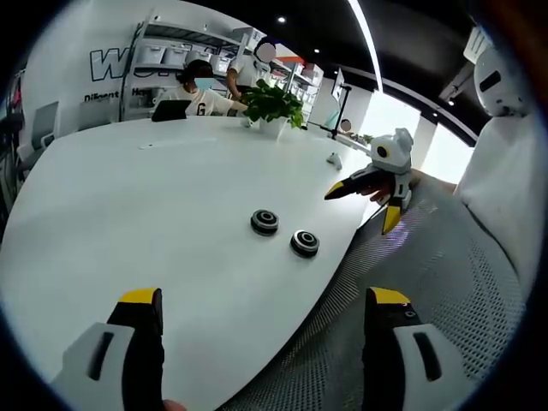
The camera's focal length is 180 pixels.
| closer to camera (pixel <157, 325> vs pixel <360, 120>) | pixel <157, 325> |
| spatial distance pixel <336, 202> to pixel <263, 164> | 9.3 inches |
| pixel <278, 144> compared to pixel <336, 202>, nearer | pixel <336, 202> |
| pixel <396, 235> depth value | 9.4 inches |
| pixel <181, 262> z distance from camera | 7.5 inches |
